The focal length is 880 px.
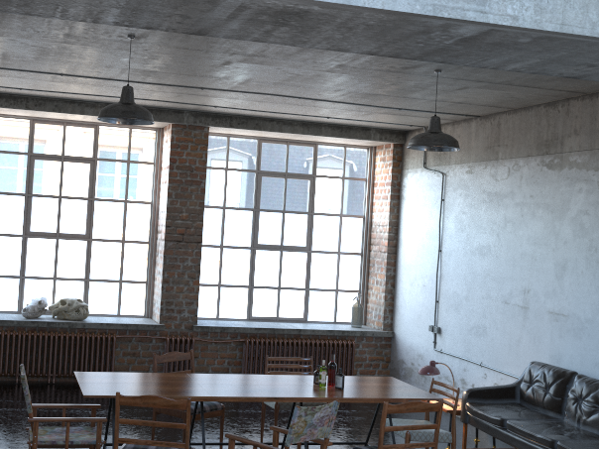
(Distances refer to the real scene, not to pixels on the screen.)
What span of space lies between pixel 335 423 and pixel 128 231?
14.7 feet

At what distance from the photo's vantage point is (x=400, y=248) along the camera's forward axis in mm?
13504

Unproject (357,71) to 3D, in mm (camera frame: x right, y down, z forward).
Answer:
(573, -1519, 8773)

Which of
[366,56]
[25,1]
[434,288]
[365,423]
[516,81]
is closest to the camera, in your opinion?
[25,1]

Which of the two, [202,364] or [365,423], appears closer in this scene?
[365,423]

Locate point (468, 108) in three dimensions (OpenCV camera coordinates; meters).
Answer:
(2.06, -1.42, 10.88)

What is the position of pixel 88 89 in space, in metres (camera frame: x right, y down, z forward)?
(-2.65, -1.70, 10.89)

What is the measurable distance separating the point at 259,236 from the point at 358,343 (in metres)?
2.23

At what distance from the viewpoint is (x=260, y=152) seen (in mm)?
13690

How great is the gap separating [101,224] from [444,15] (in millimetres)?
9244

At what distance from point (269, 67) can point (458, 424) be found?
204 inches

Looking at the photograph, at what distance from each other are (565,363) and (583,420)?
1.10 meters

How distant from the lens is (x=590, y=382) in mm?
8625

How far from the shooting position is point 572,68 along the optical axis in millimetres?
5722

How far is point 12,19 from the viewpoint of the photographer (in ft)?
23.4

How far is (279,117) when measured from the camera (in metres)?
12.7

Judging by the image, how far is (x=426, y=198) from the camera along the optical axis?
1276 cm

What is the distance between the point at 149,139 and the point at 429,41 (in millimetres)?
8596

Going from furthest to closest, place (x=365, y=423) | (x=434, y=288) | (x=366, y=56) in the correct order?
(x=434, y=288) → (x=365, y=423) → (x=366, y=56)

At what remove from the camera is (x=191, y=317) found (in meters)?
12.6

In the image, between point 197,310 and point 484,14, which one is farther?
point 197,310

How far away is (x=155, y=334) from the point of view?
490 inches
